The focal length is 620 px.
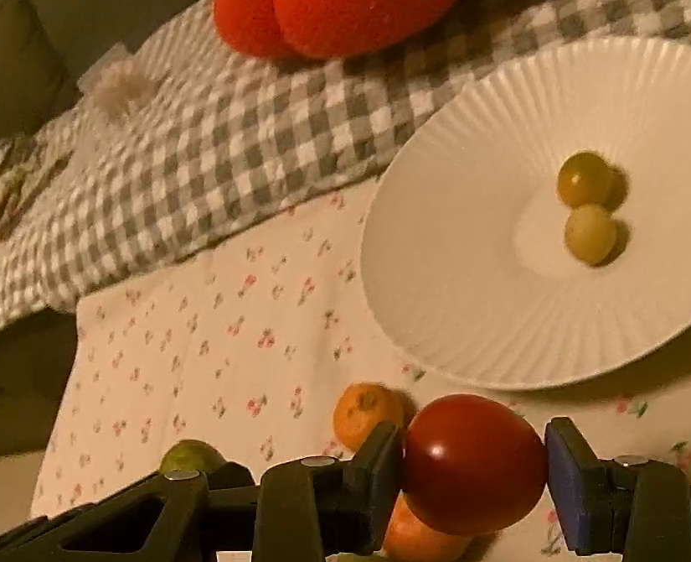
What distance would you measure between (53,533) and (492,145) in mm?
314

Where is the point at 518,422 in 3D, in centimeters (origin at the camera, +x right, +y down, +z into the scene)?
(3.6, 3.0, 12.8)

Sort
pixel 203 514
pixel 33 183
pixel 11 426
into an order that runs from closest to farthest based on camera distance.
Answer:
pixel 203 514 < pixel 33 183 < pixel 11 426

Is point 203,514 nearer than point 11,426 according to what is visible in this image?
Yes

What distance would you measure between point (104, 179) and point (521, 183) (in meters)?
0.424

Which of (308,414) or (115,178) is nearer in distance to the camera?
(308,414)

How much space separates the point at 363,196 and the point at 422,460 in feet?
1.016

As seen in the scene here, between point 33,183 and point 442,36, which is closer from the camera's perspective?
point 442,36

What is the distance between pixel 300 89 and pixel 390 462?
38.0 cm

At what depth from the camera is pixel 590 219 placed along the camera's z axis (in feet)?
0.880

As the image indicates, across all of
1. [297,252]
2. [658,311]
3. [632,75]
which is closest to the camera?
[658,311]

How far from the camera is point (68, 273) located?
59.9cm

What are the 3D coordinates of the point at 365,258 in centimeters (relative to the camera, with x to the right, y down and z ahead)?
(1.0, -1.1, 32.2)

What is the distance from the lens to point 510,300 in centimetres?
28.5

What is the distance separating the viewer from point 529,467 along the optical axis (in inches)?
4.81

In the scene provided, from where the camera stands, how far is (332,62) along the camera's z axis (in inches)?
17.42

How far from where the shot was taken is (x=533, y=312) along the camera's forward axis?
0.272 metres

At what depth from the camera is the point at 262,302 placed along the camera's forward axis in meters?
0.426

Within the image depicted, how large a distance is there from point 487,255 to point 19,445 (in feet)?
4.051

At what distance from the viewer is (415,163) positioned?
13.81 inches

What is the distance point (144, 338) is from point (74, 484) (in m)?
0.134

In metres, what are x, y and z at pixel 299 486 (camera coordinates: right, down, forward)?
(-0.008, 0.031, 0.091)

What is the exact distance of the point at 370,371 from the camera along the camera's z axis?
12.92 inches
